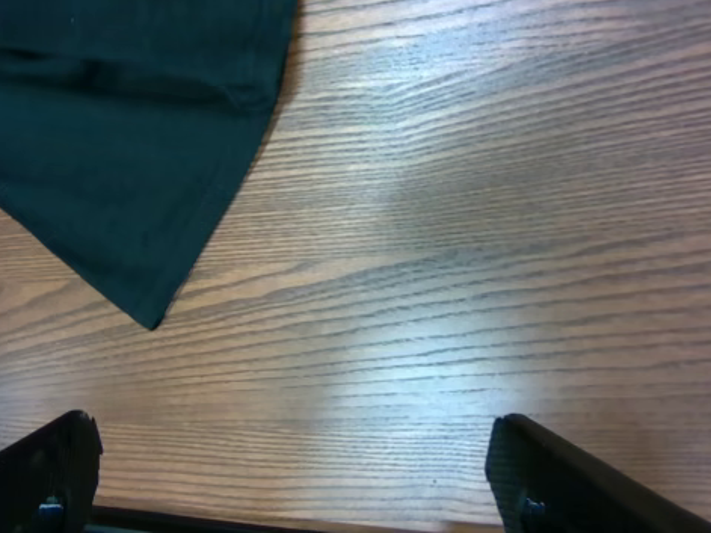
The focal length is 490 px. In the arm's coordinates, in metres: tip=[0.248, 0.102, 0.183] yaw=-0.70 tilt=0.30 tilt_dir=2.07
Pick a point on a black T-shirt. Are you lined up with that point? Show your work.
Black T-shirt: at (88, 97)
Going straight down, the gripper lands at: (393, 217)
Gap right in the picture: about -0.193 m
Gap up in the picture: about 0.063 m
Picture right, in the arm's axes = (cos(yaw), sin(yaw)) = (cos(-0.70), sin(-0.70)) = (0.765, -0.644)
Picture up, in the arm's axes = (-sin(yaw), cos(yaw)) = (0.644, 0.765)
Move = gap right * picture right + gap up * picture up = -0.193 * (0.765, -0.644) + 0.063 * (0.644, 0.765) = (-0.107, 0.172) m
Goal = tip + move = (0.248, 0.102) + (-0.107, 0.172) = (0.141, 0.274) m
Length of the move = sqrt((-0.107)^2 + 0.172^2) = 0.203 m
Lined up (within 0.02 m)? 0.203 >= 0.02, so no
